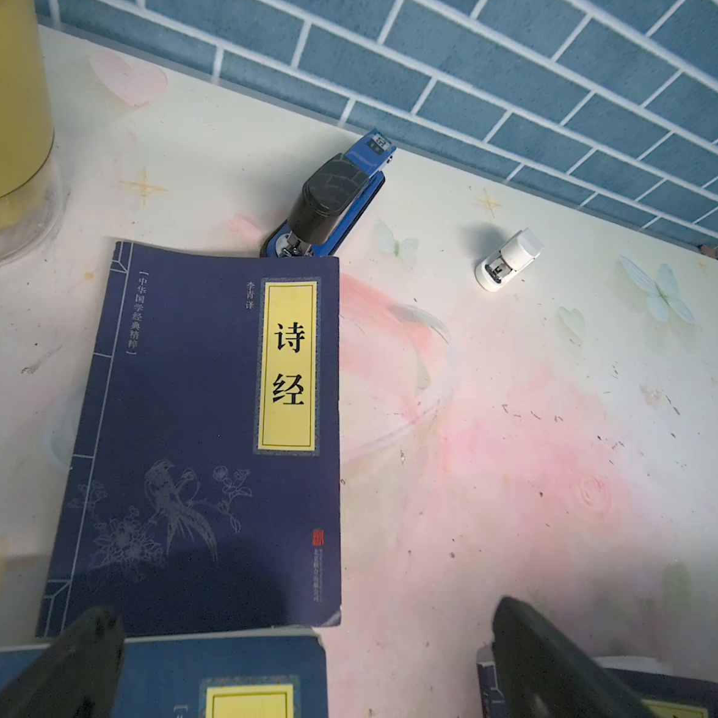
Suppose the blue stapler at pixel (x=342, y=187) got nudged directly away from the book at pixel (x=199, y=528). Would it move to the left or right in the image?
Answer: Right
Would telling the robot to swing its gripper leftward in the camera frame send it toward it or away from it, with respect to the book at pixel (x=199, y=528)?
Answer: Toward it
